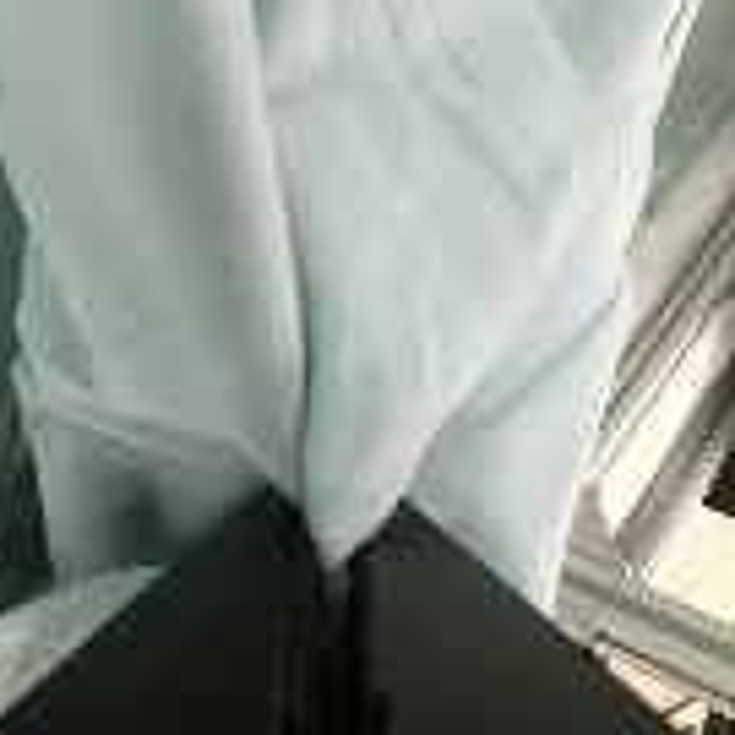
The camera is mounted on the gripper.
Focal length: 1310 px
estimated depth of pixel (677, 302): 51.4 centimeters
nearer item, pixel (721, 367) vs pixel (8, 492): pixel (8, 492)
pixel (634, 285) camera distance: 47.0 centimeters
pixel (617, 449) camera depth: 50.0 centimeters
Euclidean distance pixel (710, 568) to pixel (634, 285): 34.8 centimeters
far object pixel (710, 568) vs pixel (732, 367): pixel (710, 568)
